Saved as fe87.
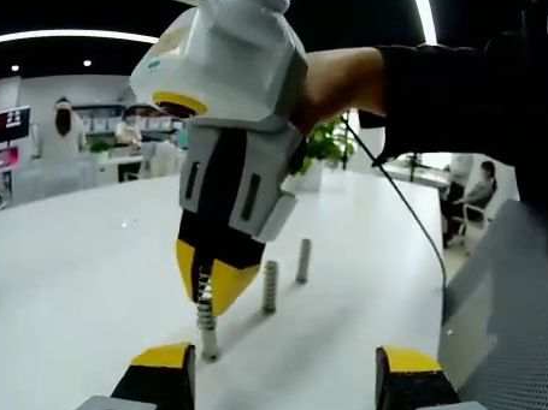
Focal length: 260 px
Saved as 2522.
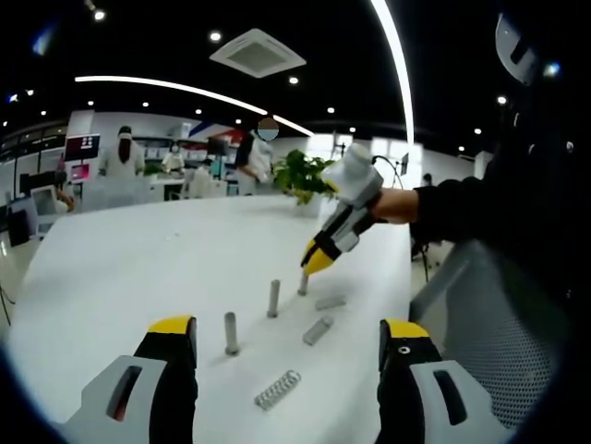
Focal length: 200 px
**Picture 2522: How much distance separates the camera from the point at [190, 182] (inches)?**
102.3 inches

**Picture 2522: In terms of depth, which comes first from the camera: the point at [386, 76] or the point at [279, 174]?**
The point at [279, 174]

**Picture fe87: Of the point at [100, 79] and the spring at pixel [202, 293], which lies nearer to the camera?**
The spring at pixel [202, 293]

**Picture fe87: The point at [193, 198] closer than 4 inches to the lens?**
No

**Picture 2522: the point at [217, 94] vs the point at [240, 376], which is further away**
The point at [217, 94]

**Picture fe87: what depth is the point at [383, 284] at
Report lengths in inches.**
12.7 inches

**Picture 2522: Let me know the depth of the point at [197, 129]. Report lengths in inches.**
163.2 inches

